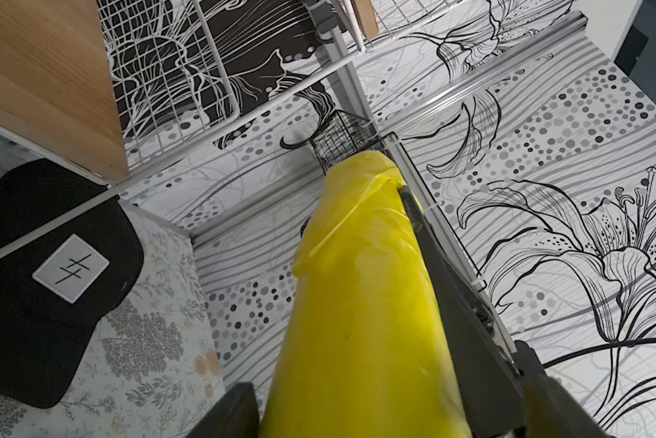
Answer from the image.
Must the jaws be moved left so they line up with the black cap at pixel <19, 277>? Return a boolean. true
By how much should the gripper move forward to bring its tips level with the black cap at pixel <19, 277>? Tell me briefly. 9.0 inches more.
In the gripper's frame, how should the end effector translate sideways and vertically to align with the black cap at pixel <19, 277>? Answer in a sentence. It's 13.5 inches left and 6.5 inches down in the gripper's frame.
